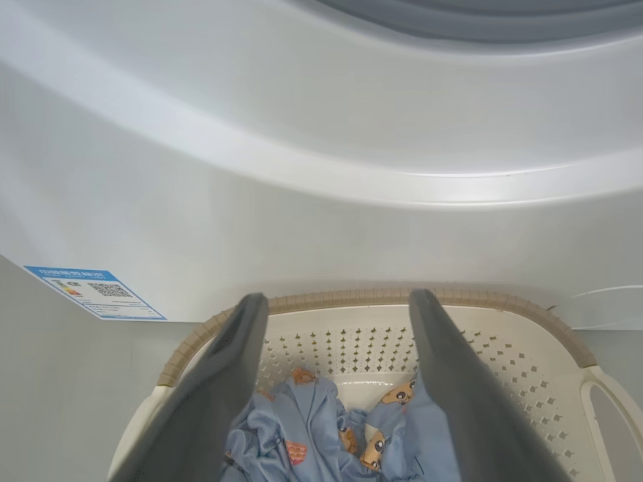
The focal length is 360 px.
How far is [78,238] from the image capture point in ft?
0.779

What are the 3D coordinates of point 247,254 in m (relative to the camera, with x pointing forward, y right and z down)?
(0.251, -0.050, 0.010)

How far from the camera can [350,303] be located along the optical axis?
10.56 inches

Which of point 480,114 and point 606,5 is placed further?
point 480,114

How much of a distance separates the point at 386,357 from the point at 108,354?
289mm

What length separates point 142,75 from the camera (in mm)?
154

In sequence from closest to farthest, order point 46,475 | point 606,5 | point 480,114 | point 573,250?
1. point 606,5
2. point 480,114
3. point 573,250
4. point 46,475

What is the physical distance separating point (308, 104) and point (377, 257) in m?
0.118

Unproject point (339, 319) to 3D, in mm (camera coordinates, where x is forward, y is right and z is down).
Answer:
(280, 14, 62)

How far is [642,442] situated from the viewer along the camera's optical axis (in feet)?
0.610

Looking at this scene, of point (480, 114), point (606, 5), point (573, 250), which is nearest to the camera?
point (606, 5)

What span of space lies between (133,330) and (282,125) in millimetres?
328

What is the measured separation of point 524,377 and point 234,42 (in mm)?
305

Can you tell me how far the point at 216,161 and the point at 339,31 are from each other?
83 millimetres

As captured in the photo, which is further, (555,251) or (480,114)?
(555,251)

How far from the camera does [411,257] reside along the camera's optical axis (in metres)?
0.244

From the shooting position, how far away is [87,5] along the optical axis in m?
0.131

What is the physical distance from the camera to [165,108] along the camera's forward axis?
0.165 meters

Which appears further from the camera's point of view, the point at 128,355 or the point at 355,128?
the point at 128,355

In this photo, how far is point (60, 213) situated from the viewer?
8.41 inches

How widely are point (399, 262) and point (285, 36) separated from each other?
0.162 meters

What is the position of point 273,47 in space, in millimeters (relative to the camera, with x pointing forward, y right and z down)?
(144, -19, -78)

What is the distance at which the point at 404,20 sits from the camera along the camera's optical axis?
13.5 cm
